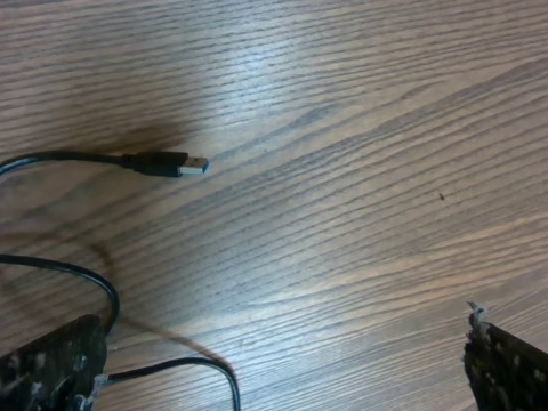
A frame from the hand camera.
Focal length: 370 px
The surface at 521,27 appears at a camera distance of 25.0 cm.
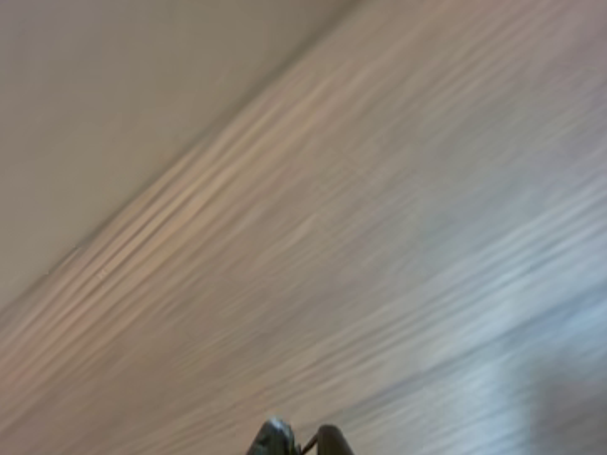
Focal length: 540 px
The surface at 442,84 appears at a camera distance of 24.2 cm.
